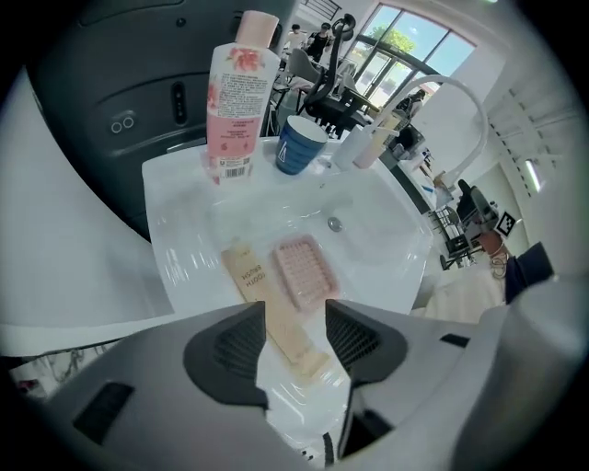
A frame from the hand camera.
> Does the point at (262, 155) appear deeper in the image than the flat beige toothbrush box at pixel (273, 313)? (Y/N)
Y.
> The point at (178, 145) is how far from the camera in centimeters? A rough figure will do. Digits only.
22
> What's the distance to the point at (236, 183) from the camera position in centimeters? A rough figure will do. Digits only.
20
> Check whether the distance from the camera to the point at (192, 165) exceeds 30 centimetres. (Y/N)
N.
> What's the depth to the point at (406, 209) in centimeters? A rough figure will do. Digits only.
42
